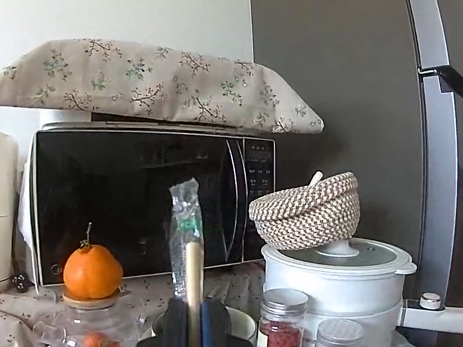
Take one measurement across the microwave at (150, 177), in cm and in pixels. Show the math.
Physical size ≈ 25.3 cm
Edges: (149, 124), (153, 274)
Size in the image = √((153 − 149)² + (274 − 124)²) = 150 px
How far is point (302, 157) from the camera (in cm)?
82.9
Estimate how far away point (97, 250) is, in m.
0.44
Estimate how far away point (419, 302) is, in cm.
43.5
